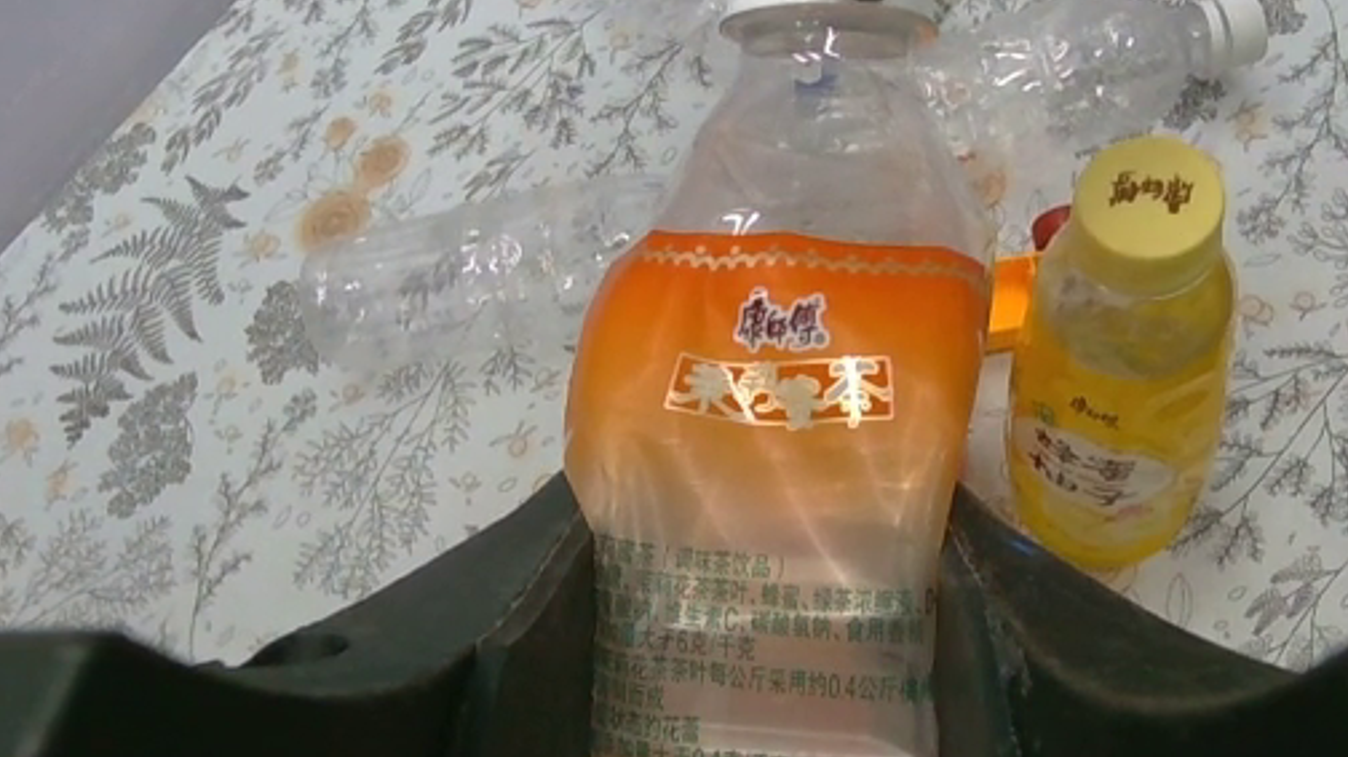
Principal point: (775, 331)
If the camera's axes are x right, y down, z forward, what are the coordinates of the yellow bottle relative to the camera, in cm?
(8.0, 0.9, 24.2)
